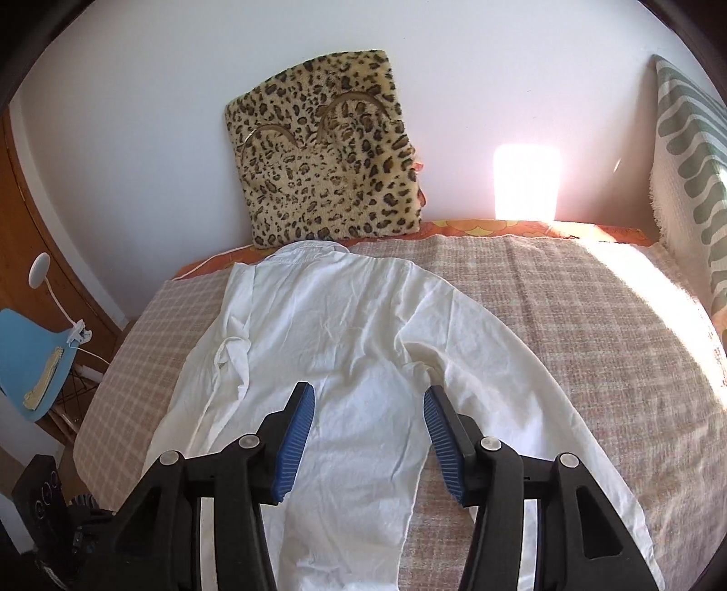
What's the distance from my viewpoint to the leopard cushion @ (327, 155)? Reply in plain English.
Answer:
The z-distance from the camera to the leopard cushion @ (327, 155) is 47.0 cm.
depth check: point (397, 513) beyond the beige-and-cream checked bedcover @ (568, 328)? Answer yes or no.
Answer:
No
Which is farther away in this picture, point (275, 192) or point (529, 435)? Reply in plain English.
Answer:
Between point (275, 192) and point (529, 435), the more distant from the lens is point (275, 192).
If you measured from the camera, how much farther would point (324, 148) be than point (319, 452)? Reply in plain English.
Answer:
Depth-wise, point (324, 148) exceeds point (319, 452) by 20.6 cm.
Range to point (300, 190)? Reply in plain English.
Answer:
From the look of it, point (300, 190) is 51.9 cm from the camera.
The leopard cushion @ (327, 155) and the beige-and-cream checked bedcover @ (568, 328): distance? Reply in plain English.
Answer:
As the crow flies, the leopard cushion @ (327, 155) to the beige-and-cream checked bedcover @ (568, 328) is 49.7 cm.
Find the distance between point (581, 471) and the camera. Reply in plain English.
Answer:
Measured from the camera, point (581, 471) is 5.5 cm away.
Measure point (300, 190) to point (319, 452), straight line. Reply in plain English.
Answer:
The estimated distance from point (319, 452) to point (300, 190) is 48.3 cm.
